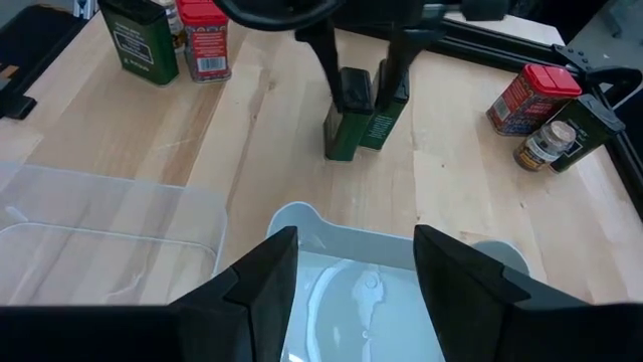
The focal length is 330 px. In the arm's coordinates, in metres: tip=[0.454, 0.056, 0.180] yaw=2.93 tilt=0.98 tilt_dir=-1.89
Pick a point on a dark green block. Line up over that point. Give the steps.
Dark green block: at (345, 125)
Spot straight below the gripper: (301, 337)
Offset right in the image: about 0.028 m
Offset up in the image: about 0.175 m
Image right, in the arm's axes = (cos(yaw), sin(yaw)) = (cos(2.93), sin(2.93)) = (-0.978, 0.210)
Image up, in the arm's axes = (-sin(yaw), cos(yaw)) = (-0.210, -0.978)
Move = offset right * image right + offset up * image up = 0.028 * (-0.978, 0.210) + 0.175 * (-0.210, -0.978) = (-0.064, -0.165) m
Goal = tip + move = (0.454, 0.056) + (-0.064, -0.165) = (0.390, -0.109) m
Distance to move = sqrt((-0.064)^2 + (-0.165)^2) = 0.177 m
Lined up to begin with (within 0.02 m)? 0.177 >= 0.02, so no
